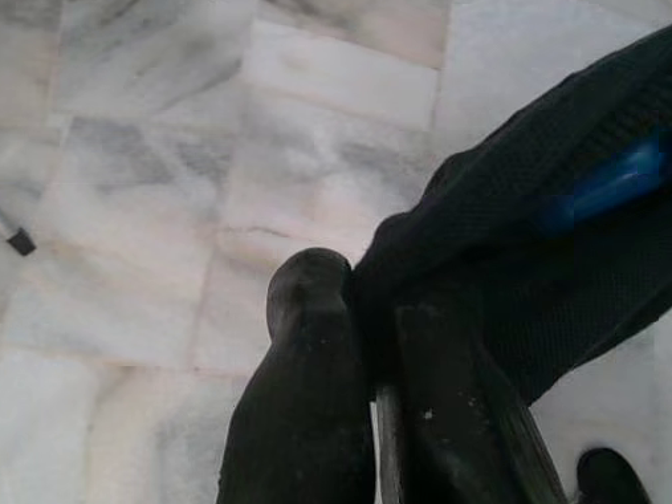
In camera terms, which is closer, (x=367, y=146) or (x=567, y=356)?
(x=567, y=356)

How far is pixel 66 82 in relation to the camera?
2.630 ft

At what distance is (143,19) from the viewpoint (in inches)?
33.13

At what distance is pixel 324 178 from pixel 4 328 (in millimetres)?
469

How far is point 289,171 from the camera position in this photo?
2.463 ft

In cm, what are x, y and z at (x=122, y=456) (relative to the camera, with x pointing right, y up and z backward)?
(-26.5, -25.5, -64.3)

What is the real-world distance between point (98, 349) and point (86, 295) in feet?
0.25

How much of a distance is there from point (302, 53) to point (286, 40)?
0.04 m

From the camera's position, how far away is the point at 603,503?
58.7 cm

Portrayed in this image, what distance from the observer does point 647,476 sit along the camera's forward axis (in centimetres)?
63.4

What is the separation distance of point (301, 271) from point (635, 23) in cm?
97.0

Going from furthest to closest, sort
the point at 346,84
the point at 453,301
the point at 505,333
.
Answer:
the point at 346,84 > the point at 505,333 > the point at 453,301

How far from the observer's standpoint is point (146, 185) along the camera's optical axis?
741 mm

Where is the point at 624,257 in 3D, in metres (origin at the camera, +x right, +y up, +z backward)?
(0.055, -0.001, -0.103)

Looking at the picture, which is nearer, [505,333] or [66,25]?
[505,333]

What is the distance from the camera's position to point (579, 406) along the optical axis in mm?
649

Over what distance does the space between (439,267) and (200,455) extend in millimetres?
643

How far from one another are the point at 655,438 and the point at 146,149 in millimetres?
768

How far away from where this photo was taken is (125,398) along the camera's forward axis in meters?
0.65

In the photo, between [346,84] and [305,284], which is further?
[346,84]

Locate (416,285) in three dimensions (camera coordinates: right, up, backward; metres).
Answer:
(0.012, -0.005, -0.079)

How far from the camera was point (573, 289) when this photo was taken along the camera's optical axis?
0.329 ft

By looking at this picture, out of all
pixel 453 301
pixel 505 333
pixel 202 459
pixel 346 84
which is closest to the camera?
pixel 453 301
